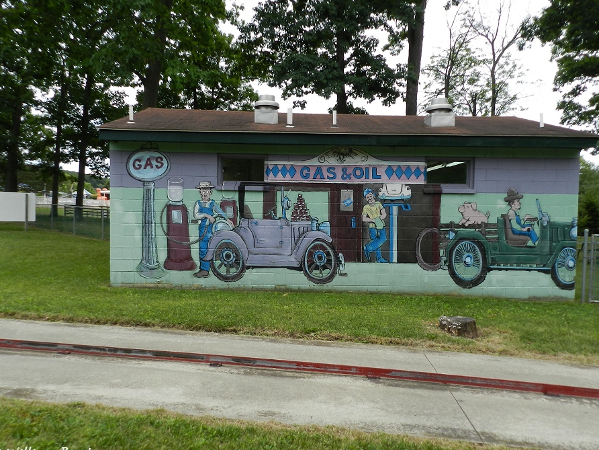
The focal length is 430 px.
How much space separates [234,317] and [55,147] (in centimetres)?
2981

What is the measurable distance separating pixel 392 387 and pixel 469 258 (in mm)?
5898

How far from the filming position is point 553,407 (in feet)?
15.1

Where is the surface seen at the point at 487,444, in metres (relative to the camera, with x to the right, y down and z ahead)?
(1.61, 1.89, 3.68)

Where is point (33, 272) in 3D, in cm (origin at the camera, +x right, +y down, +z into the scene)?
(-689, 124, 1101)

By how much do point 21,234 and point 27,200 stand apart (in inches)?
136

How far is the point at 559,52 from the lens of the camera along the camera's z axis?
77.1 feet

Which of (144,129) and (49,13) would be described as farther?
(49,13)

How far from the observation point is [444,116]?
11.0 m

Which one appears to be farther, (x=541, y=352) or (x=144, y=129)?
(x=144, y=129)

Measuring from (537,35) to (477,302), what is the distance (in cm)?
1673

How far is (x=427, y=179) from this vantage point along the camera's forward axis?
33.1ft

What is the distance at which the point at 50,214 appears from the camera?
23.9m

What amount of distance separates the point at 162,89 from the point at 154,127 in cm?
2020

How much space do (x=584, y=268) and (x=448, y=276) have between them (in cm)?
278

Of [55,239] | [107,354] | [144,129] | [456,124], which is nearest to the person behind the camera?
[107,354]

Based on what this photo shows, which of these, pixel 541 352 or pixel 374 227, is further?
pixel 374 227

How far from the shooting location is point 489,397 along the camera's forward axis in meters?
4.80

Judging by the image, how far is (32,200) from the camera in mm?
21633

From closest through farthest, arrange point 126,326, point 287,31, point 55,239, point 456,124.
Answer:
point 126,326, point 456,124, point 55,239, point 287,31

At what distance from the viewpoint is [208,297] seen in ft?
29.2

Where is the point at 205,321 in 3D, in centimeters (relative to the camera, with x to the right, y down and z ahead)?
(-154, 157, 698)

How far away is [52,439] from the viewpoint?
3351mm
